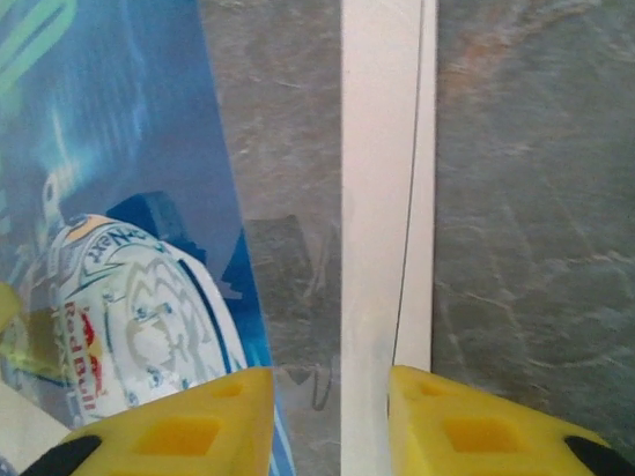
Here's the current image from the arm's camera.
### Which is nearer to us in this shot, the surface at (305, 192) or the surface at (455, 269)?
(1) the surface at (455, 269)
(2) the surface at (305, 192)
(1) the surface at (455, 269)

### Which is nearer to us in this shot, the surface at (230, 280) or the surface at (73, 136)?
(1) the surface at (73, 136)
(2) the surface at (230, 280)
(2) the surface at (230, 280)

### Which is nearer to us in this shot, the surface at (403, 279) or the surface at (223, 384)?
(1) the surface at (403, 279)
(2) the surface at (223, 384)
(2) the surface at (223, 384)

